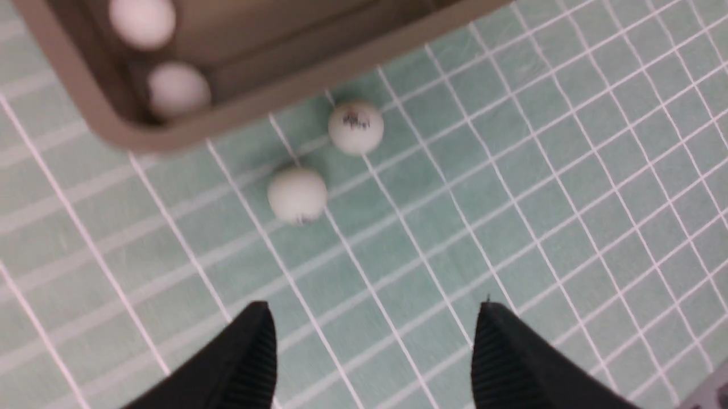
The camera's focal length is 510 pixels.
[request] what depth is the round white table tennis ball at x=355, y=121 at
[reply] 355mm.
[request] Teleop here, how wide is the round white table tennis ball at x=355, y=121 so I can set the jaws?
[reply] 38mm.
